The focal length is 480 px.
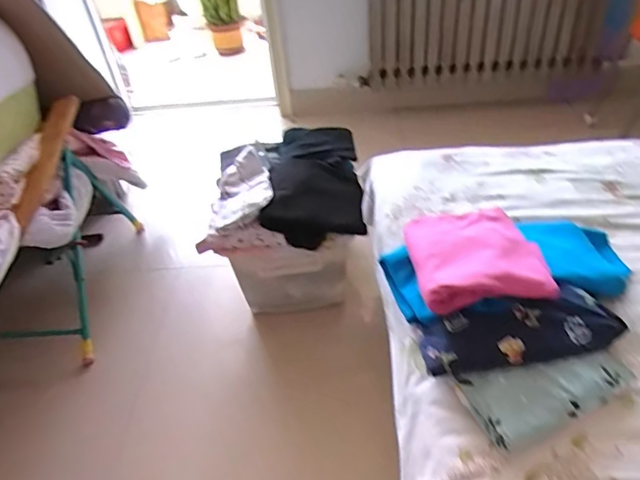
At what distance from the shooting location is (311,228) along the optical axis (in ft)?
3.780

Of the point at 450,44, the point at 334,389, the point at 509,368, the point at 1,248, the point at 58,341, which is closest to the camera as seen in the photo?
the point at 509,368

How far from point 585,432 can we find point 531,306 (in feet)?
0.513

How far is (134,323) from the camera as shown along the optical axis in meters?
1.642

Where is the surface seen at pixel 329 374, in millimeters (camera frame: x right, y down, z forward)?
(32, 412, 1471)

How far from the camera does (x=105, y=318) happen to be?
1.616m

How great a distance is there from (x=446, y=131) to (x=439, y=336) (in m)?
1.709

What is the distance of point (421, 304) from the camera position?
67.1 centimetres

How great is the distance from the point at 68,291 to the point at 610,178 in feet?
4.938

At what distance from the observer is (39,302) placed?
4.997 feet

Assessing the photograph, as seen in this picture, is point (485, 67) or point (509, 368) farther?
point (485, 67)

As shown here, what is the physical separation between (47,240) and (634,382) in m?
1.157

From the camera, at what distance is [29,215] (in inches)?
43.60

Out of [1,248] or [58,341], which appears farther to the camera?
[58,341]

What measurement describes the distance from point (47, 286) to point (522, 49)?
6.557 feet

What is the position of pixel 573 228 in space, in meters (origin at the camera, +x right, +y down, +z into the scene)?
(0.430, -0.019, 0.801)

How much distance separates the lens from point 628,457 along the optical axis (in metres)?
0.525

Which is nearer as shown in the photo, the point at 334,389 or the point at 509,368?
the point at 509,368

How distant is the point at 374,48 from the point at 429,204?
51.51 inches

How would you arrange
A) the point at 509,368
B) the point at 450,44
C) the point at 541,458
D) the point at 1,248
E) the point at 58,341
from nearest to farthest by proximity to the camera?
the point at 541,458
the point at 509,368
the point at 1,248
the point at 58,341
the point at 450,44

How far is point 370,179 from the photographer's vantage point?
1.125 m

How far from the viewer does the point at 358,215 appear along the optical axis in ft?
3.802

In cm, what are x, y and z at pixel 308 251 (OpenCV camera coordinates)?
(-2.6, 2.8, 112.3)
